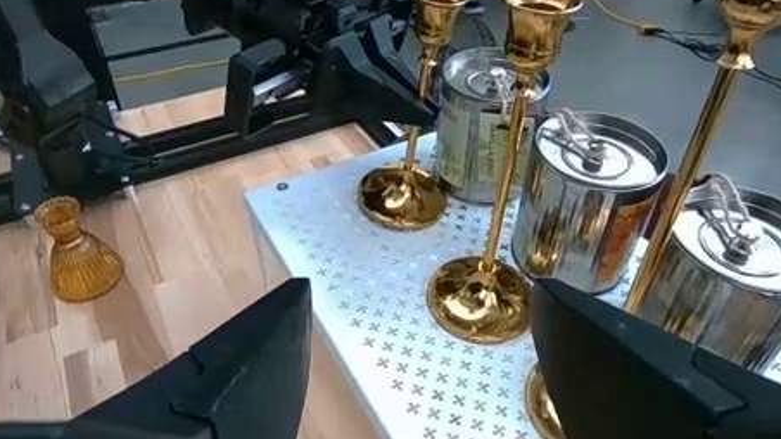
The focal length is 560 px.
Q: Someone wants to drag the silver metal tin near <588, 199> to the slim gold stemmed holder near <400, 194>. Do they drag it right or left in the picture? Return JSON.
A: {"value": "left"}
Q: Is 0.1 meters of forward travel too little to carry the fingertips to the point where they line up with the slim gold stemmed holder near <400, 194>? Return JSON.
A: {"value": true}
